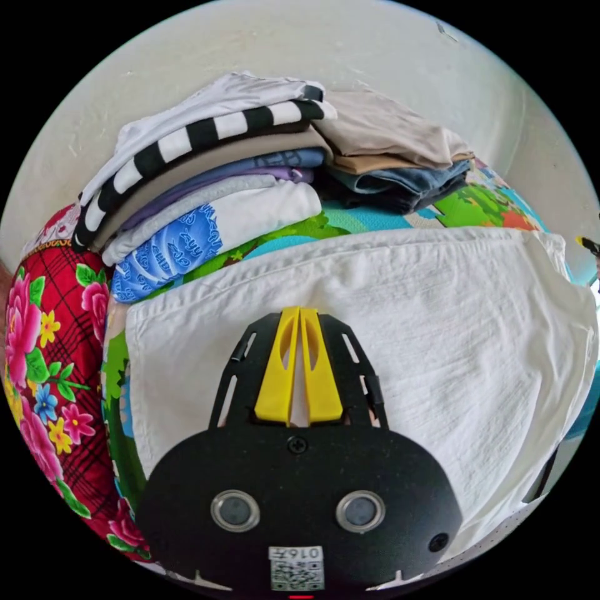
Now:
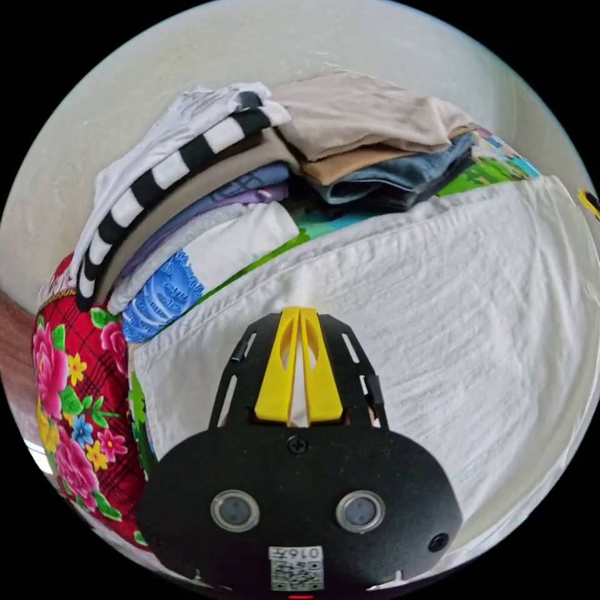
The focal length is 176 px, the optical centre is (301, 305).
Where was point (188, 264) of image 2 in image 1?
[213, 217]
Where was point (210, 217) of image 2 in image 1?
[246, 180]
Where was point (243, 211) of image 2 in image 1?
[275, 183]
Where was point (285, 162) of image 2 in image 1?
[325, 150]
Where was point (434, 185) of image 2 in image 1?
[432, 195]
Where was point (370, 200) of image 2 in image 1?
[384, 197]
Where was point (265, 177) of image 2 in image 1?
[305, 158]
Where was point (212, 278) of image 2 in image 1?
[234, 236]
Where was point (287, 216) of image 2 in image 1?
[315, 195]
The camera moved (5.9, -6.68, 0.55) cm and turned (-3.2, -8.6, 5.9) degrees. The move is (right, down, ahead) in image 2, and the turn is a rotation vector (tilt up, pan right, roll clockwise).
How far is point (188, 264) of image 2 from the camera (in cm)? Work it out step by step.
In image 1: (213, 217)
Lens distortion: too large to triangulate
Depth by eye ≈ 22.5 cm
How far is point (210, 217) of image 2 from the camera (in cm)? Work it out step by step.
In image 1: (246, 180)
Lens distortion: too large to triangulate
Depth by eye ≈ 21.3 cm
